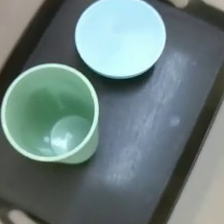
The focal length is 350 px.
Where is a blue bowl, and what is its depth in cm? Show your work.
Position in the image: (119, 35)
Opposite edges: (75, 37), (165, 37)
Span in pixels = 165 - 75 = 90 px
Actual span ~ 11.4 cm
Distance = focal length * actual span / span in pixels = 350 * 11.4 / 90 = 44.3 cm
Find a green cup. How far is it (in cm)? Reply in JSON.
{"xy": [51, 115], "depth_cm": 42.4}
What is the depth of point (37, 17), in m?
0.475
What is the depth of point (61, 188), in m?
0.446
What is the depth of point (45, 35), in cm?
48.9
